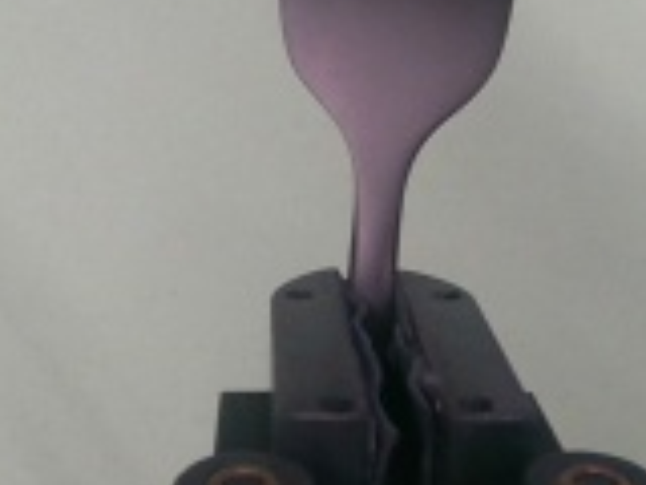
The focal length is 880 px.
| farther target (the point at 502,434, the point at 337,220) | The point at 337,220 |
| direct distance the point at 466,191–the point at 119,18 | 10.7 cm |
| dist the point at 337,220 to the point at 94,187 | 6.5 cm |
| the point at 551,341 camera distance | 21.9 cm |
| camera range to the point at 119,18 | 24.5 cm |
